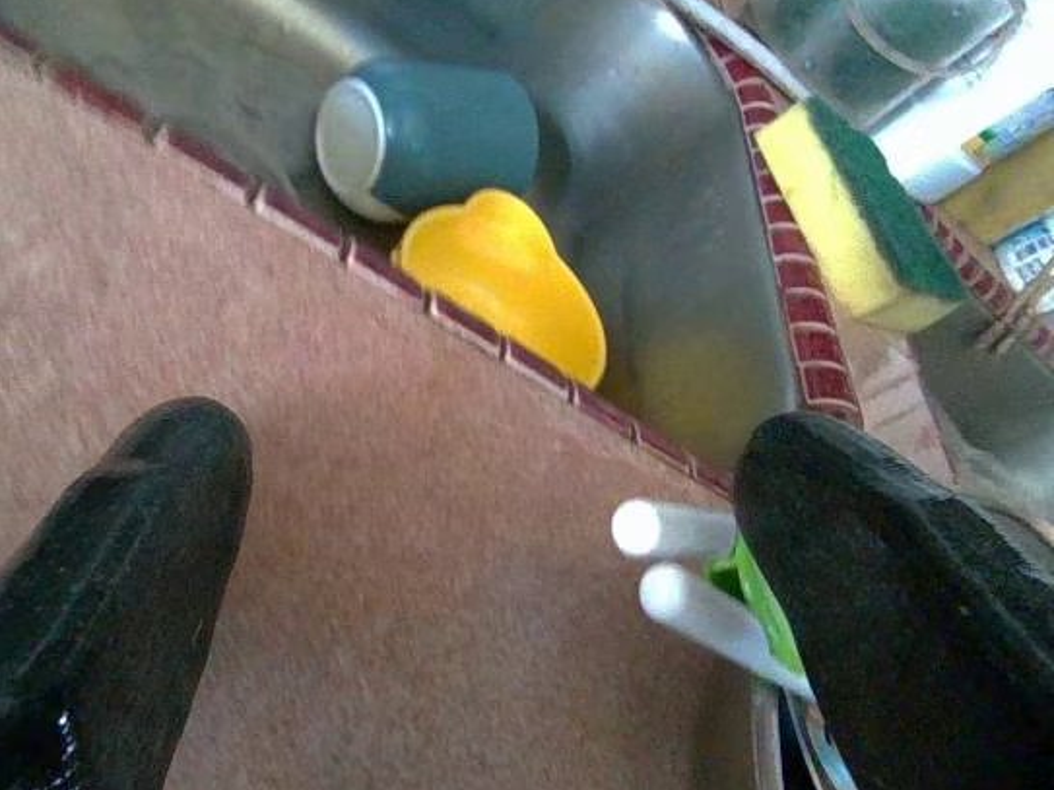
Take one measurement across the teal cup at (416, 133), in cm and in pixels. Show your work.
Real span ≈ 11.6 cm
Opposite edges: (317, 157), (532, 107)
Apparent span = √((532 - 317)² + (157 - 107)²) = 221 px
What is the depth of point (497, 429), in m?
0.160
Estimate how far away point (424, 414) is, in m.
0.149
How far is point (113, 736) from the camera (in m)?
0.063
